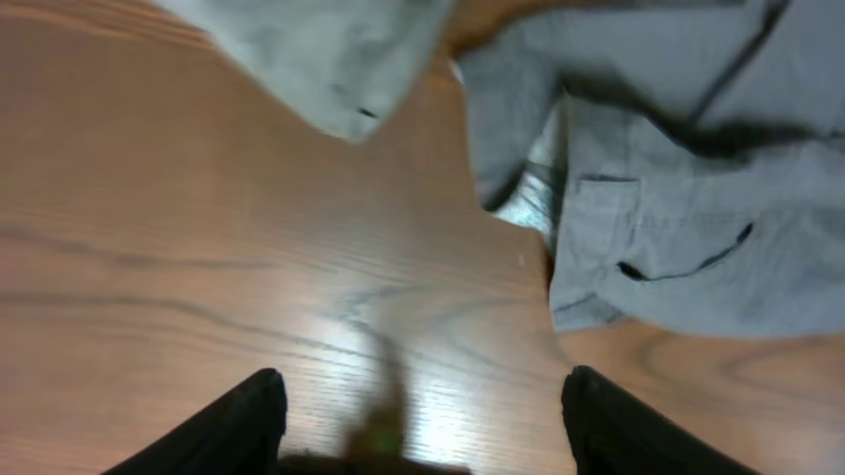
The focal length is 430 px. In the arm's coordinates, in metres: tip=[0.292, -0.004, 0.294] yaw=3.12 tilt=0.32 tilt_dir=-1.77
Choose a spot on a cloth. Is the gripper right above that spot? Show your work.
Cloth: at (336, 53)
Going straight down, the gripper lands at: (404, 229)
Error right in the picture ≈ -0.054 m
Error up in the picture ≈ 0.143 m
Picture right, in the arm's axes = (cos(yaw), sin(yaw)) = (cos(3.12), sin(3.12)) = (-1.000, 0.022)
Picture up, in the arm's axes = (-sin(yaw), cos(yaw)) = (-0.022, -1.000)
Move = error right × picture right + error up × picture up = -0.054 × (-1.000, 0.022) + 0.143 × (-0.022, -1.000) = (0.051, -0.144) m
Goal = tip + move = (0.292, -0.004) + (0.051, -0.144) = (0.343, -0.148) m
Distance to move = √(0.051² + (-0.144)²) = 0.153 m
Lined up (within 0.02 m)? 0.153 ≥ 0.02, so no
